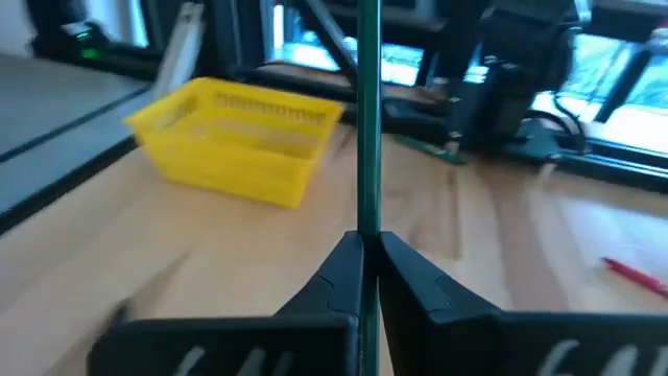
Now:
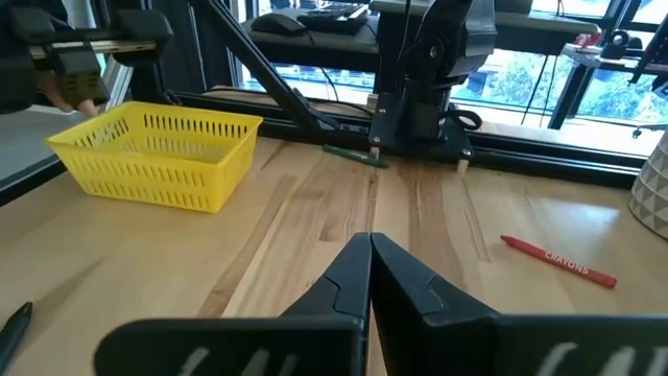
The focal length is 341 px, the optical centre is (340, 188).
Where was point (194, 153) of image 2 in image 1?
[264, 137]
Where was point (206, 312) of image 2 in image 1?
hidden
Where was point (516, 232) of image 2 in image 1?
[617, 253]
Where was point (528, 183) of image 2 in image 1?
[621, 194]
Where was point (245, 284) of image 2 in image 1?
hidden
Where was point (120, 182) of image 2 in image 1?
[198, 169]
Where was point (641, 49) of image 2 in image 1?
out of view
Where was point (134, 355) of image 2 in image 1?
on the gripper
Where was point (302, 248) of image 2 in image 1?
hidden
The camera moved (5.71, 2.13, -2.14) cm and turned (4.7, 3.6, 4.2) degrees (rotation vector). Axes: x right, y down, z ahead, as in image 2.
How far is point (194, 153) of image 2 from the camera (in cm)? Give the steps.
Match in image 1: (264, 137)
Lens distortion: small
With the camera's turn undone = (264, 137) rotated by (-4.7, -3.6, -4.2) degrees = (239, 171)
Shift in x = 239 − 194 = 45 px
Pixels from centre = 239 − 340 = -101 px
Depth = (focal length × move right − pixels from centre × move ahead) / shift = (341 × 5.71 − (-101) × (-2.14)) / 45 = (1947.11 − 216.14) / 45 = 1730.97 / 45 = 38.5 cm
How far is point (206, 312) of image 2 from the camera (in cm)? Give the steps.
Match in image 1: hidden, so can't triangulate
Depth by eye ≈ 21.7 cm
